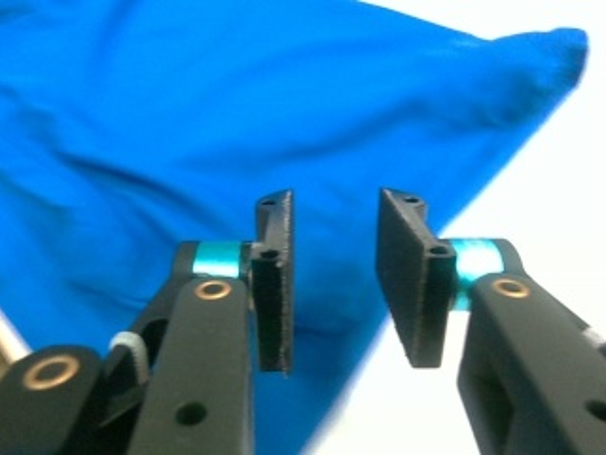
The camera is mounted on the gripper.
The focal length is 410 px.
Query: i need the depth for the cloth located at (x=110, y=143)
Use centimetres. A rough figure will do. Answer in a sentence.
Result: The range from the camera to the cloth located at (x=110, y=143) is 19 centimetres.
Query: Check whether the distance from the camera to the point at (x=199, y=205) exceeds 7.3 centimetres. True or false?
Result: true
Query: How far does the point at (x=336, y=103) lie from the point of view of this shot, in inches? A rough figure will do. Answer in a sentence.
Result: Measured from the camera, the point at (x=336, y=103) is 8 inches away.
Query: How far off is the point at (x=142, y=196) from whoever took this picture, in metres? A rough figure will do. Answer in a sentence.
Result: Looking through the camera, the point at (x=142, y=196) is about 0.18 metres away.
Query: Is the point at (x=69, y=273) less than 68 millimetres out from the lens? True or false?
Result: false
